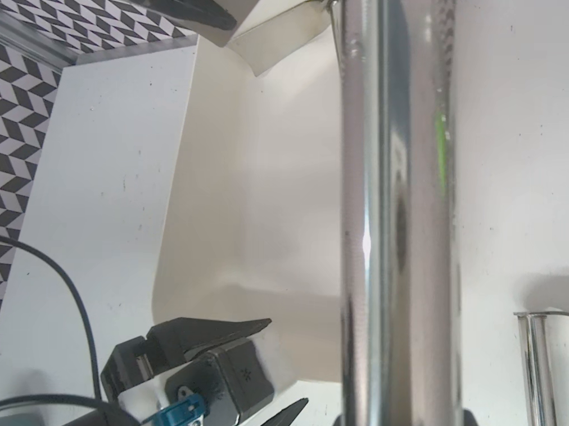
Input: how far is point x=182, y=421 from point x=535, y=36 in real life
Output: 398 mm.
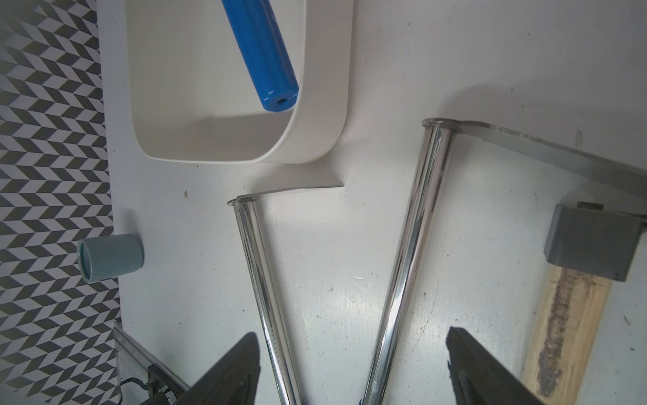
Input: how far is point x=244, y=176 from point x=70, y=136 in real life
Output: 507 mm.
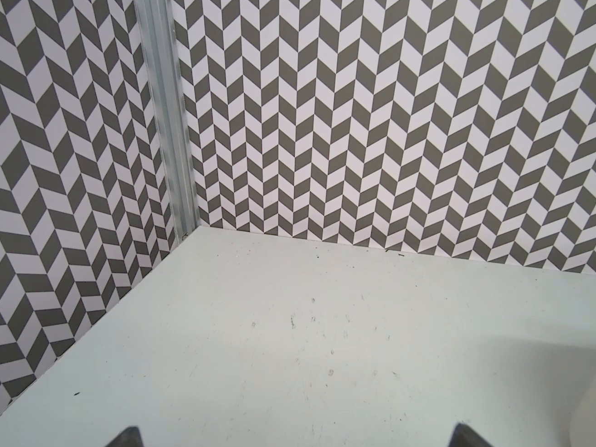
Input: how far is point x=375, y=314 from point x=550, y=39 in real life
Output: 341 mm.
